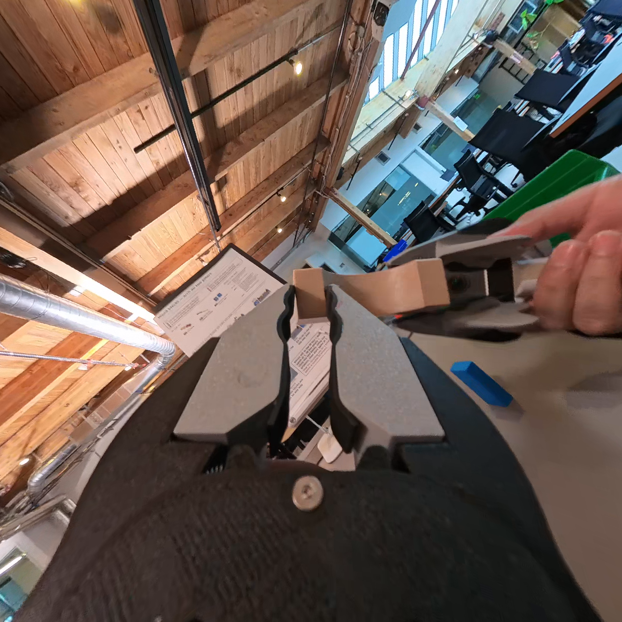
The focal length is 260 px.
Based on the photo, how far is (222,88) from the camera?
288.7 centimetres

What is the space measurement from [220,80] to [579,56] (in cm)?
471.4

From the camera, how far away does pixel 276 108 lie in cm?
379.7

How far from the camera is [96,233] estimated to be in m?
2.90

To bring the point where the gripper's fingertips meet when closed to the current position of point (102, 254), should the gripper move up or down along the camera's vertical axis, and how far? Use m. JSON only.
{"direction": "up", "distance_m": 0.602}

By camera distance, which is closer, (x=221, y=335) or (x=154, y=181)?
(x=221, y=335)

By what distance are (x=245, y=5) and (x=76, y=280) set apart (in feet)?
9.85

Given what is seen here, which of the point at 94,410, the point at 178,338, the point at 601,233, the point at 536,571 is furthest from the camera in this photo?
the point at 94,410

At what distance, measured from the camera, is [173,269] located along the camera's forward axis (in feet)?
13.85

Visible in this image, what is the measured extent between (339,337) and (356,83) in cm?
547.1

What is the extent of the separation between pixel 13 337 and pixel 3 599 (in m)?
5.06

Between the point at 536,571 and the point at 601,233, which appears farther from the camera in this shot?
the point at 601,233

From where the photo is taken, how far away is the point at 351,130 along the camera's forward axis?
4904 millimetres

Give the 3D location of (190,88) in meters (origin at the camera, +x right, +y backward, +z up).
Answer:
(-1.205, -2.606, 2.217)

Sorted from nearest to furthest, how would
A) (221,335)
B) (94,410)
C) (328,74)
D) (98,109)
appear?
(221,335)
(98,109)
(328,74)
(94,410)

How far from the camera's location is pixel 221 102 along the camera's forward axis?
3005 mm

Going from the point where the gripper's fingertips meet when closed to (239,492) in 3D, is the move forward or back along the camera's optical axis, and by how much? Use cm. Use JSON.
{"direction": "back", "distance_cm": 10.3}

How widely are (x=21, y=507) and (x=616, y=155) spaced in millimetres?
7595

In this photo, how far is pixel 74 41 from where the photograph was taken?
69.95 inches

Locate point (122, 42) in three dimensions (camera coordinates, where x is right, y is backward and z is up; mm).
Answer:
(-1426, -1975, 2032)

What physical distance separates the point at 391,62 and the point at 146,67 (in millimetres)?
4939

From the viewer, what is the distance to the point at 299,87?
3.86 meters

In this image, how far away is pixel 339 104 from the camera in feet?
15.02

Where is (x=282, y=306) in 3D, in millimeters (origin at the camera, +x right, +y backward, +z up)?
(-12, -112, 2)

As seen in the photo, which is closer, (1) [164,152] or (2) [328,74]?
(1) [164,152]

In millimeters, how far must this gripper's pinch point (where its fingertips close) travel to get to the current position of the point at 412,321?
75

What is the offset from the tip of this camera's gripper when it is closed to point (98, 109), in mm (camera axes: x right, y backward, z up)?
(-1559, -1767, 1471)
